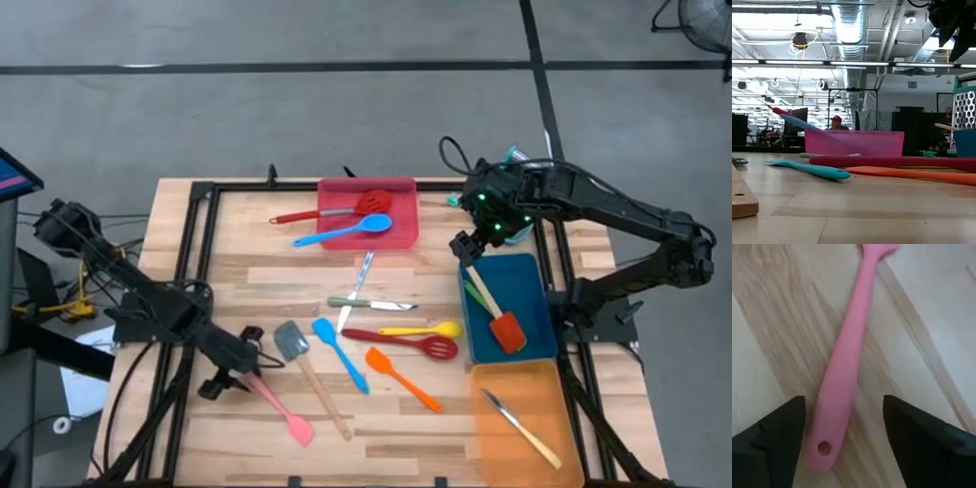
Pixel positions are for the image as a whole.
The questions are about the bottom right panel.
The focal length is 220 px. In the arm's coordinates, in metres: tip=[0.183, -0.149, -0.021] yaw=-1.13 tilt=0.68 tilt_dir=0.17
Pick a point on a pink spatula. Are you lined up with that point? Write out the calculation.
Pink spatula: at (844, 366)
Going straight down, the gripper lands at: (844, 406)
Offset right in the image ≈ -0.004 m
Offset up in the image ≈ 0.016 m
Image right, in the arm's axes = (cos(yaw), sin(yaw)) = (cos(-1.13), sin(-1.13)) = (0.427, -0.904)
Image up, in the arm's axes = (-sin(yaw), cos(yaw)) = (0.904, 0.427)
Move = offset right * image right + offset up * image up = -0.004 * (0.427, -0.904) + 0.016 * (0.904, 0.427) = (0.013, 0.010) m
Goal = tip + move = (0.183, -0.149) + (0.013, 0.010) = (0.196, -0.139) m
Length of the move = sqrt(0.013^2 + 0.010^2) = 0.016 m
Lined up (within 0.02 m)? 0.016 < 0.02, so yes
